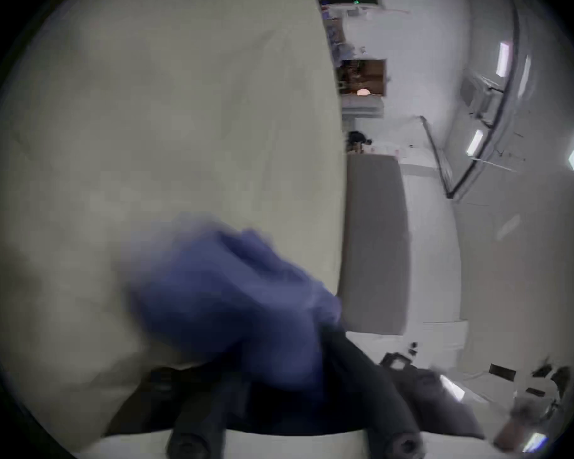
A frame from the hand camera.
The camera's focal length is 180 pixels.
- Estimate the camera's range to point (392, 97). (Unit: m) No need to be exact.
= 4.8
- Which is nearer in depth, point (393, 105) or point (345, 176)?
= point (345, 176)
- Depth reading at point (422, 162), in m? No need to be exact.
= 6.1
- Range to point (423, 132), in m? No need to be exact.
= 5.5
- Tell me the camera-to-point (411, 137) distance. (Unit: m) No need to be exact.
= 6.0
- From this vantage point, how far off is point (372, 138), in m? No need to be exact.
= 6.8
